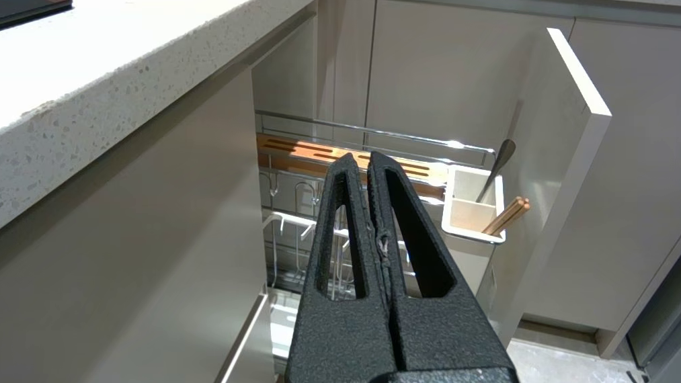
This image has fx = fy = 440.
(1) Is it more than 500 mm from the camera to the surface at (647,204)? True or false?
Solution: true
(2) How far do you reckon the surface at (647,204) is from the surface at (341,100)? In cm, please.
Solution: 59 cm
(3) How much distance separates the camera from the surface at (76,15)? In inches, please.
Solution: 11 in
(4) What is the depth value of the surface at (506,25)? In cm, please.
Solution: 68 cm
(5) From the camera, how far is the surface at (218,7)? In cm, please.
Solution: 32 cm
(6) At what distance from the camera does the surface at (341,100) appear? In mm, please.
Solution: 816 mm
